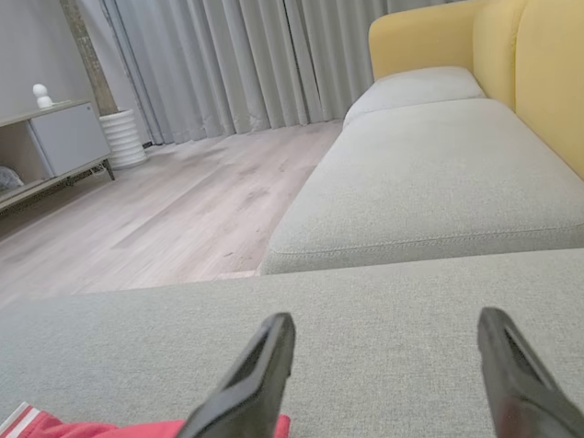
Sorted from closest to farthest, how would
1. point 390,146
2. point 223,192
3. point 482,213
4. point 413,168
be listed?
point 482,213 → point 413,168 → point 390,146 → point 223,192

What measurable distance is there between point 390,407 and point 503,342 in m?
0.229

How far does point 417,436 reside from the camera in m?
0.261

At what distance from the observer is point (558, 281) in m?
0.385

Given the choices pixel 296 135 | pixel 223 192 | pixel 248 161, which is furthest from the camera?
pixel 296 135

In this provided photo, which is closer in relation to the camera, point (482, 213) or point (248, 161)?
point (482, 213)

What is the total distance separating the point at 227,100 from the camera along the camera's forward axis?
4.019 m

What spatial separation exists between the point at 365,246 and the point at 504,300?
1.014ft

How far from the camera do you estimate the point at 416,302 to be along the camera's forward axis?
403mm

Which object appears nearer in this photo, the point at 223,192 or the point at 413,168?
the point at 413,168

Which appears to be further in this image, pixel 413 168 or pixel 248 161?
pixel 248 161

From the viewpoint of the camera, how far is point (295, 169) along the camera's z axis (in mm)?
2560

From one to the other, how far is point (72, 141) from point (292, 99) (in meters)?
1.645

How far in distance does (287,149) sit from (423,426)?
2907 mm

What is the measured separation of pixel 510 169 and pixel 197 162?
2.695m

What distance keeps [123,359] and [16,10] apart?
3356mm

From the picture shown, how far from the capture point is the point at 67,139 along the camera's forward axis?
289.8 cm

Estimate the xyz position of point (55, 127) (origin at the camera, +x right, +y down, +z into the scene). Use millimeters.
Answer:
(-1269, -481, 2842)

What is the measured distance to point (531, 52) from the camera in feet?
4.051

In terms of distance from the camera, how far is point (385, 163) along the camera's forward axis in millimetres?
930

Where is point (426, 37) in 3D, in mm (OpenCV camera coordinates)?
(796, -1071, 2758)

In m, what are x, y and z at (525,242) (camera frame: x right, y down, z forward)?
(0.326, 0.029, 0.595)

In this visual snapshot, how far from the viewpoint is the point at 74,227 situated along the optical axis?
7.779 ft
